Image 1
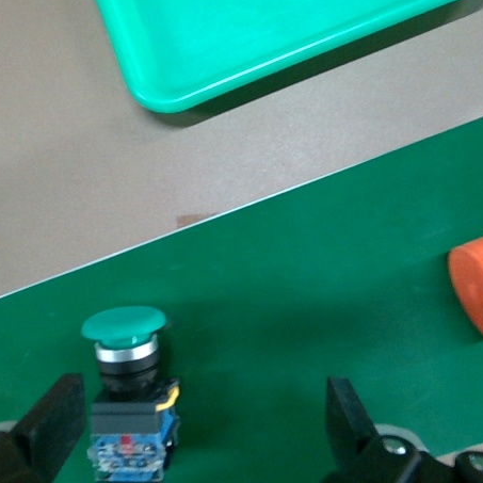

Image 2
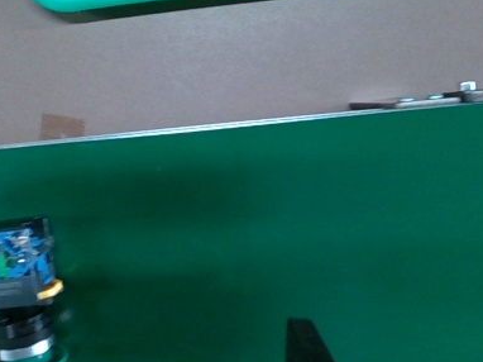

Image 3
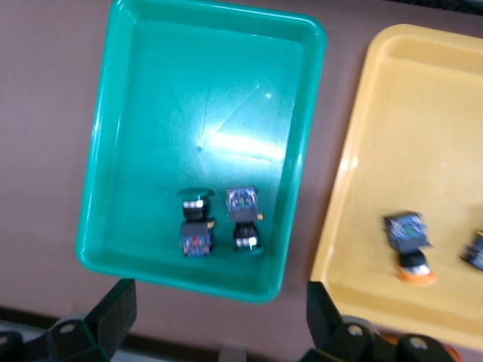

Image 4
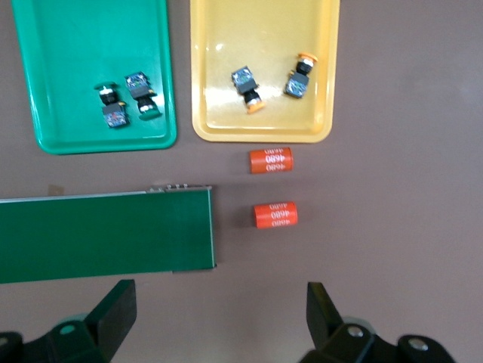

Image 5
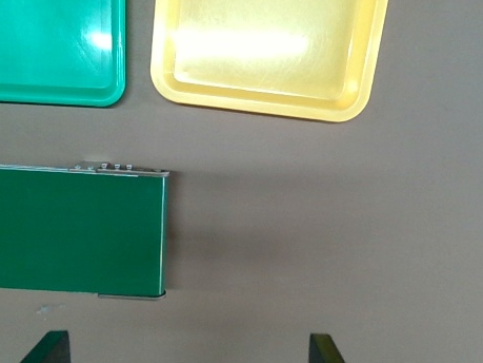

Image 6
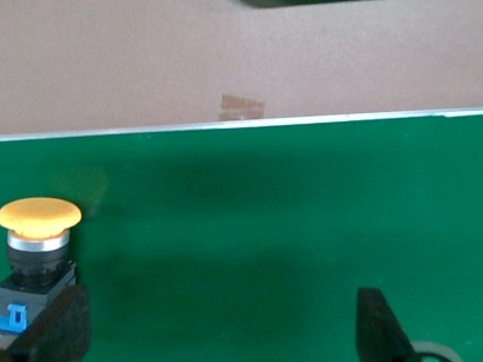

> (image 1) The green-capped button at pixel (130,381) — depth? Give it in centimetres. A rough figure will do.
18
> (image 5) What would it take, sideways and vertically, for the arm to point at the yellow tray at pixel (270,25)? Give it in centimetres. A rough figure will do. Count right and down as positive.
[+7, -23]
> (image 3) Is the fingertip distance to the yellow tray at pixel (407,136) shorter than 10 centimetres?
Nope
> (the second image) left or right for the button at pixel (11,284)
left
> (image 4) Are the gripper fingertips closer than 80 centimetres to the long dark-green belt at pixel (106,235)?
Yep
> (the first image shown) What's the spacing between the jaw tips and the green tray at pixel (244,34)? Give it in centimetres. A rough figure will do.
23
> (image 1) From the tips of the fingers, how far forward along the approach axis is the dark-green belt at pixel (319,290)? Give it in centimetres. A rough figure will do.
4
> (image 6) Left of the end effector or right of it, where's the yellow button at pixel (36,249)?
left
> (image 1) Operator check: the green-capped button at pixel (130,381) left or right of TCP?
left
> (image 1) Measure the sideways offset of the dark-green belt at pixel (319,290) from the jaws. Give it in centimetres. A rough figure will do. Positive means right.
+5
